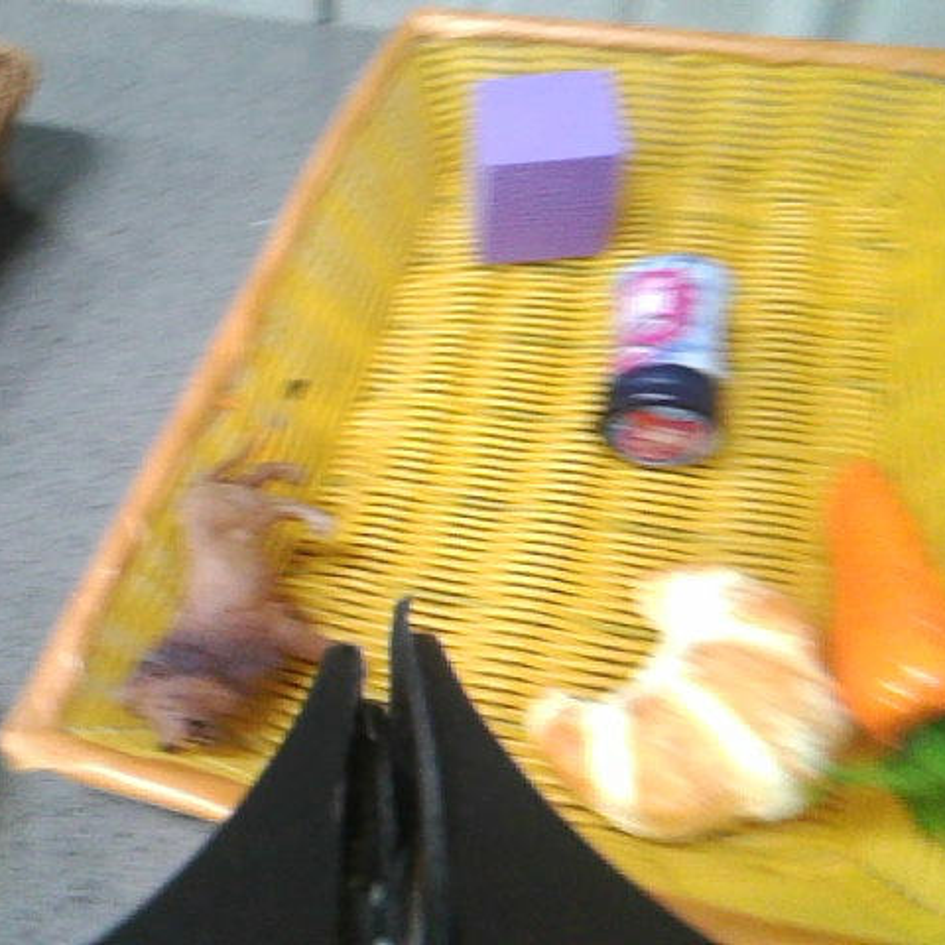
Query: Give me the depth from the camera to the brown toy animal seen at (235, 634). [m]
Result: 0.312 m.
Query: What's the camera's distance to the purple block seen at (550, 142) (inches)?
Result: 16.6 in.
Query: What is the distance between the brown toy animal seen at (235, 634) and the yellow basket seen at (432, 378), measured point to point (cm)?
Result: 17.1 cm.
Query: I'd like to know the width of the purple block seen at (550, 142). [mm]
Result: 63 mm.
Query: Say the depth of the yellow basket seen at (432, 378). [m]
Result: 0.437 m.
